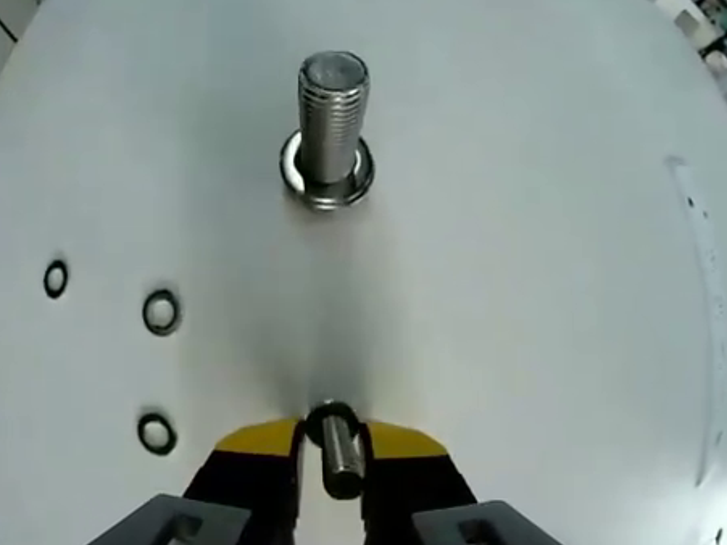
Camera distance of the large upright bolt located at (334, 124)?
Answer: Estimated at 0.091 metres.
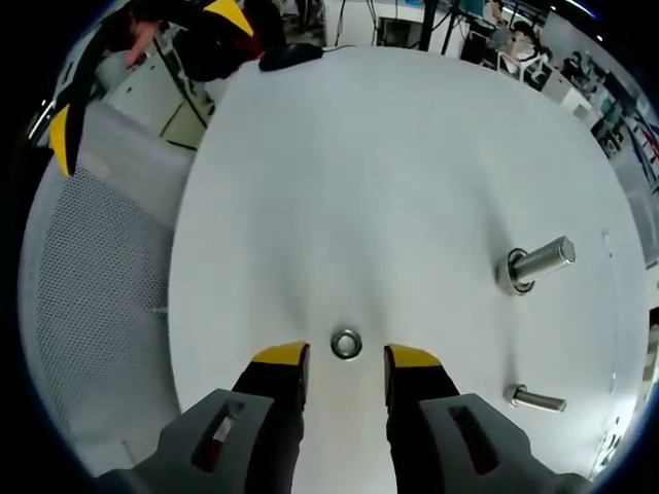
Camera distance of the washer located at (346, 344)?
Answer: Estimated at 0.124 metres.
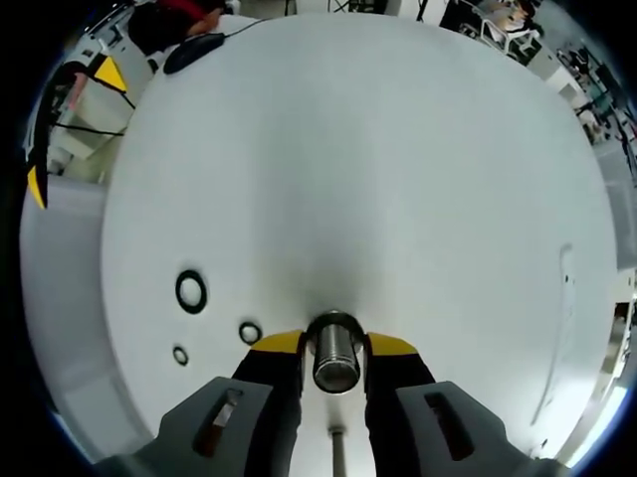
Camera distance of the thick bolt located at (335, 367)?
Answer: Estimated at 0.070 metres.
